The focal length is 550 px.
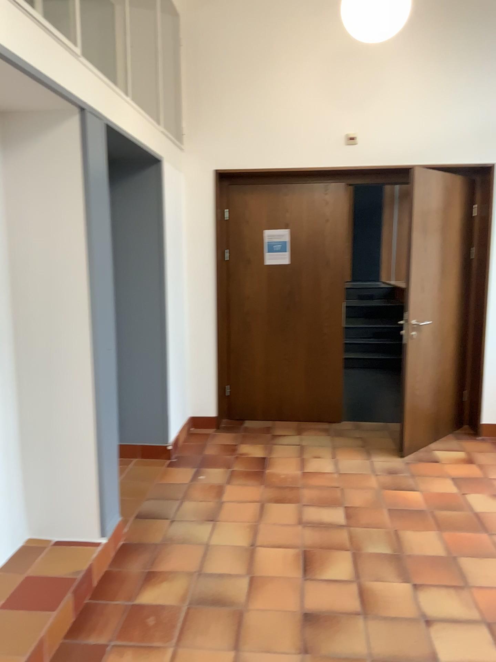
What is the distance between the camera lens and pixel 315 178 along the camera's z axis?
4684 mm

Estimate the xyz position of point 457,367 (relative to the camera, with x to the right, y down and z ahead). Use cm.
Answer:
(173, 36, 452)

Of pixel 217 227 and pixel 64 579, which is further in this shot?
pixel 217 227

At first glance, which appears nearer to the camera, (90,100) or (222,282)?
(90,100)

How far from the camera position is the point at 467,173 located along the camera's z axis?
4.24 meters

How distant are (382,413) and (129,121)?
10.9 feet

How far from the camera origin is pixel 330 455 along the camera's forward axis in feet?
13.6

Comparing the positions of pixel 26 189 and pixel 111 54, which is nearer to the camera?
pixel 26 189

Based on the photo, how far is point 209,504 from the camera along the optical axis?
333 cm

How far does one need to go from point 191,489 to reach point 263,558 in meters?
0.93

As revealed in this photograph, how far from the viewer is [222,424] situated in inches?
191

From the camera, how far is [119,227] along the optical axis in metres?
3.91

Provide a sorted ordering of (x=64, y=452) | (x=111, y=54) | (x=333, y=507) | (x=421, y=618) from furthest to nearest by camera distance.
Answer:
(x=111, y=54)
(x=333, y=507)
(x=64, y=452)
(x=421, y=618)

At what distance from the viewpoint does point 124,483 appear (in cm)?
358

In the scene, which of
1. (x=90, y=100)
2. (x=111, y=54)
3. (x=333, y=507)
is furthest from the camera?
(x=111, y=54)

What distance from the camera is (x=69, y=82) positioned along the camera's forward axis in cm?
226

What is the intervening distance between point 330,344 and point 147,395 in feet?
5.58

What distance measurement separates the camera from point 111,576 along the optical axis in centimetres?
257

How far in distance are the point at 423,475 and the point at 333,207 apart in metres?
2.29

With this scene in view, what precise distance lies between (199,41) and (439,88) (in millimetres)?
1924

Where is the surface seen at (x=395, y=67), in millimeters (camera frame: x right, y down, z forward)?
(1155, -1995, 4277)

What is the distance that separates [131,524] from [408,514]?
158 centimetres

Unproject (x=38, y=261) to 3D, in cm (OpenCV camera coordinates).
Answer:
(-98, -29, 258)
